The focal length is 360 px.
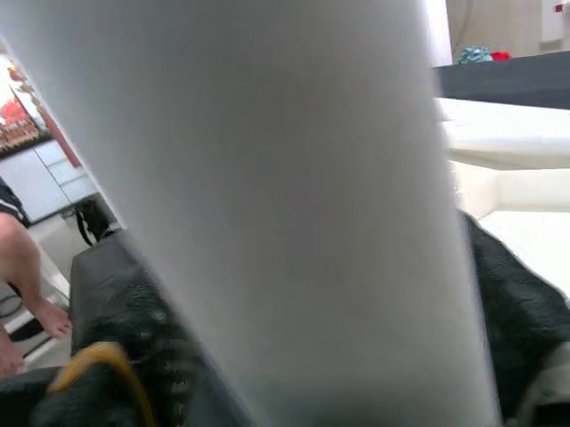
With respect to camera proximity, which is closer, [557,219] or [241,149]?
[241,149]

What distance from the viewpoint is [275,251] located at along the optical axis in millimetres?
48

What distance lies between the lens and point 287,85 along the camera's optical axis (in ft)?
0.130

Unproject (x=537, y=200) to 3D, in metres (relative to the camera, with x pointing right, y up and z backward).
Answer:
(0.194, 0.005, -0.274)

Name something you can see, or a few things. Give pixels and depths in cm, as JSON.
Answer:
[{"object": "leg", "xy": [294, 213], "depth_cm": 4.5}]

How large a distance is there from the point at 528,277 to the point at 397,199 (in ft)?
0.114

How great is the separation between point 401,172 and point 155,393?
5.6 centimetres

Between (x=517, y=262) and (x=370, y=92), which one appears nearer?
(x=370, y=92)

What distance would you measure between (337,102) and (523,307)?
0.047 meters

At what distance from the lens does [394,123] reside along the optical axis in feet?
0.143

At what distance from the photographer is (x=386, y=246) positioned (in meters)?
0.048

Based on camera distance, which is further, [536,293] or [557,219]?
[557,219]

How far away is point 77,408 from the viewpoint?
0.055m

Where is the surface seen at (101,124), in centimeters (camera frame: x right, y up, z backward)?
(-2.4, 1.1, -4.7)

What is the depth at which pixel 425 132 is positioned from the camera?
46mm

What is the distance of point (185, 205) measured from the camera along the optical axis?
0.159ft

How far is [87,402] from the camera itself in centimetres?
5.6
